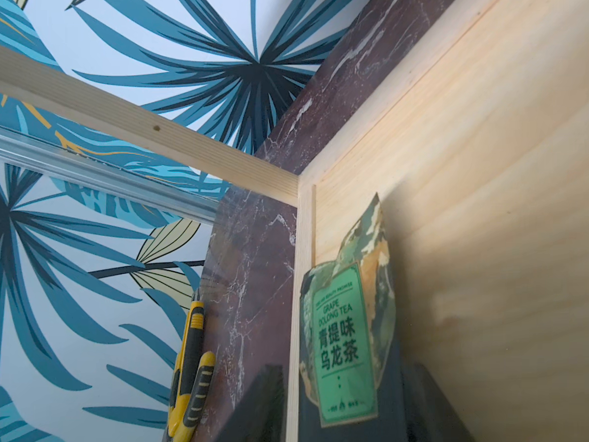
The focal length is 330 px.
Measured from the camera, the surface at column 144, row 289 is 56.5 cm away.
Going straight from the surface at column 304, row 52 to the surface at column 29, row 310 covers 46.7 cm.
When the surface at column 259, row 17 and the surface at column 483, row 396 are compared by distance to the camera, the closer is the surface at column 483, row 396.
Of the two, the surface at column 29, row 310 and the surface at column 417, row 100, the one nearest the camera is the surface at column 417, row 100.
